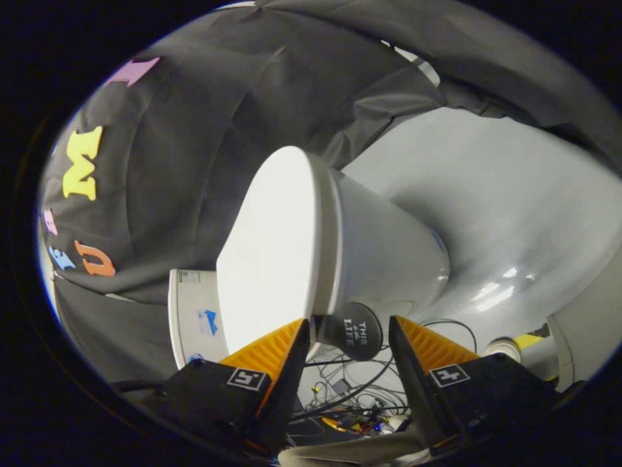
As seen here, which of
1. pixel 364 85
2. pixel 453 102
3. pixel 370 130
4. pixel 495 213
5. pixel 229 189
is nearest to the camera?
pixel 495 213

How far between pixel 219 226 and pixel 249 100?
745 millimetres

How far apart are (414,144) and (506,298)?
637 millimetres

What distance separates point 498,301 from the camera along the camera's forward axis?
29.9cm

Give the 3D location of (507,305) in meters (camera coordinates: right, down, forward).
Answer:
(0.423, 0.189, 0.275)

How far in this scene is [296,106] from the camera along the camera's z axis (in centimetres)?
69.6

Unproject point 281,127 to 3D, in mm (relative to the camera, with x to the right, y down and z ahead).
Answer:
(-146, -508, 770)

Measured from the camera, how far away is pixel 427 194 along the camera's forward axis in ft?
1.760

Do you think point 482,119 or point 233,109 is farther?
point 233,109

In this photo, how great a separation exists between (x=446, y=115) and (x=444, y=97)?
0.084m

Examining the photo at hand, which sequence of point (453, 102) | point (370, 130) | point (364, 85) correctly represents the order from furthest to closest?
point (370, 130)
point (364, 85)
point (453, 102)

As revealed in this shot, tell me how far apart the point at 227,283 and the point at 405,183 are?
2.017ft

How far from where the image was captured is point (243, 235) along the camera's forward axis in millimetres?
361

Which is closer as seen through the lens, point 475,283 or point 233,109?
point 475,283

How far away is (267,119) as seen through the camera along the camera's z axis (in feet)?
2.365

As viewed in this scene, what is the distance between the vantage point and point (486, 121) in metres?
0.370

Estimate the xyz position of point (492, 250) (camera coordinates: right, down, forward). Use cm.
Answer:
(41.3, 4.5, 34.6)

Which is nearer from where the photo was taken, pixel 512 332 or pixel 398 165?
pixel 512 332

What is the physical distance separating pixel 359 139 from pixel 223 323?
3.064 ft

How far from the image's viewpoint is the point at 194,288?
20.12 inches

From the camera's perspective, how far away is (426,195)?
0.538 metres

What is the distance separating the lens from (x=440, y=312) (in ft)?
1.366

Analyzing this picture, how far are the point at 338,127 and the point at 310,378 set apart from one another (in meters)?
1.282
